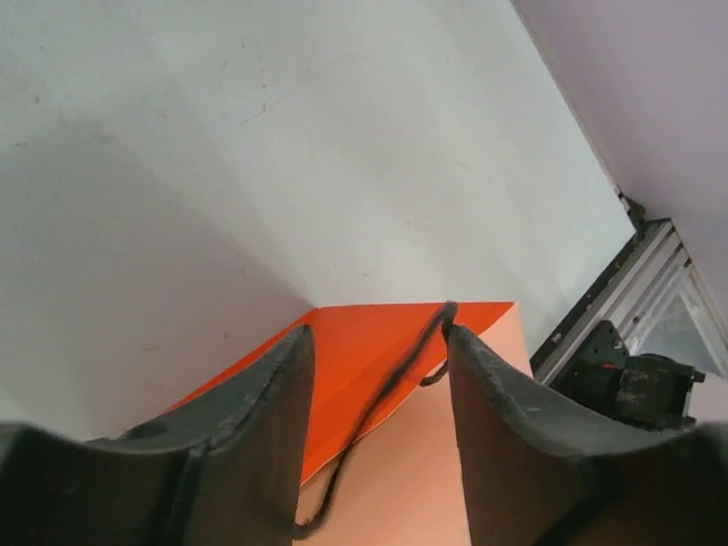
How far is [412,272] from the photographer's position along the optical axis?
515 millimetres

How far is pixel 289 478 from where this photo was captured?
0.108m

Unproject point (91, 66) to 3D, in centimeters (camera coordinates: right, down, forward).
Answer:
(-21.8, -16.6, 40.0)

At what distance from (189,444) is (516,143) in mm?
601

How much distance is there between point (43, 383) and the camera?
0.370 meters

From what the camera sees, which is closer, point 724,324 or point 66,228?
point 66,228

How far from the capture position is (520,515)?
69mm

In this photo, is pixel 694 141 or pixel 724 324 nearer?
pixel 694 141

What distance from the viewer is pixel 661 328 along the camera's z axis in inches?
27.13

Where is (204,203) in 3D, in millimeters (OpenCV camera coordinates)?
(-138, -61, 429)

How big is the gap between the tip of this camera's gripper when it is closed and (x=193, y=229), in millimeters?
318

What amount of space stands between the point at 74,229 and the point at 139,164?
72mm

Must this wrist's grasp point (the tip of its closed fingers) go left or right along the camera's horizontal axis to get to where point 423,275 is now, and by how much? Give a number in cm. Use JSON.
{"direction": "right", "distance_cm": 5.9}

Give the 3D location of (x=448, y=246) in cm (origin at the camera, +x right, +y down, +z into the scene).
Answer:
(9.4, -2.9, 53.7)

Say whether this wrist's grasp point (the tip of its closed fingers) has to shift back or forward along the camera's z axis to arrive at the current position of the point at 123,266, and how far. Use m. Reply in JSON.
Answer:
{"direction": "forward", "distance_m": 0.249}

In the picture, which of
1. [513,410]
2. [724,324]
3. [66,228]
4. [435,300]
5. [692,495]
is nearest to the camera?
[692,495]

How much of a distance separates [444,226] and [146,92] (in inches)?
12.34

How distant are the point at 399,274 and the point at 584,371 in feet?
0.874

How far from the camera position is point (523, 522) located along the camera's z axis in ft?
0.223

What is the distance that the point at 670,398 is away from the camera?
46.6 cm

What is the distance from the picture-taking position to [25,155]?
0.376 m

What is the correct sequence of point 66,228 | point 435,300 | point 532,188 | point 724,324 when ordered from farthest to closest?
point 724,324 > point 532,188 > point 435,300 > point 66,228

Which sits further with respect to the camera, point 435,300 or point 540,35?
point 540,35

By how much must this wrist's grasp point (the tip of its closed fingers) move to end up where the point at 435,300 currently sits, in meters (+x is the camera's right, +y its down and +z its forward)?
(0.072, 0.012, 0.377)

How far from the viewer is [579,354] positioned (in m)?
0.595

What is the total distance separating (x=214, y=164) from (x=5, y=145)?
149mm

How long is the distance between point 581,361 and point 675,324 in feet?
0.744
